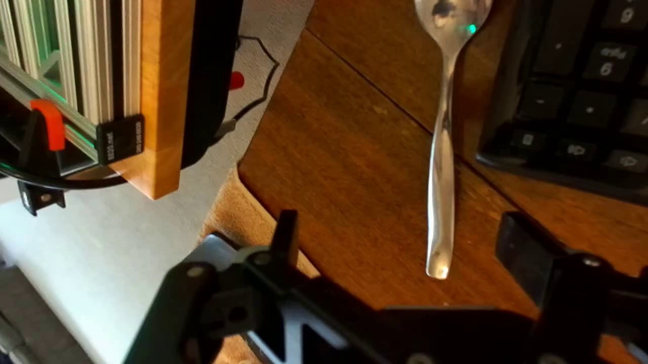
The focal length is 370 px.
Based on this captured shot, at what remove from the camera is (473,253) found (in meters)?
0.233

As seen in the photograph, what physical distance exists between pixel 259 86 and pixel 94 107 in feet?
3.136

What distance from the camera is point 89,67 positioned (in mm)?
252

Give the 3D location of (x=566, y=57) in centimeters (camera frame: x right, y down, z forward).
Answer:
(9.9, -5.2, 15.3)

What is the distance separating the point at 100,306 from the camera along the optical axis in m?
3.032

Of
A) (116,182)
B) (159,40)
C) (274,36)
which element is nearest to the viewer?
(159,40)

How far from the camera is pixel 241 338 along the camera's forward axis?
1.353 feet

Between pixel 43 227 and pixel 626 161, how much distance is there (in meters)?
3.833

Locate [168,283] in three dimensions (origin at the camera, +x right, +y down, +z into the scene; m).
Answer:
(-0.044, 0.028, 0.103)

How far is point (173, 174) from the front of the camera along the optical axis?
353 mm

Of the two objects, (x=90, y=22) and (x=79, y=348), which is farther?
(x=79, y=348)

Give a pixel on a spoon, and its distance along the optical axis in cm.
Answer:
(441, 187), 22.5 cm

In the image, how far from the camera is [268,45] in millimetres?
1122

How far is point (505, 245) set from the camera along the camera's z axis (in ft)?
0.503

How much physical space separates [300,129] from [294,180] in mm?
43

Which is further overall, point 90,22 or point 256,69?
point 256,69

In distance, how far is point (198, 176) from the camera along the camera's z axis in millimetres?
1698

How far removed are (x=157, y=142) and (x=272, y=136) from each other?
105 mm
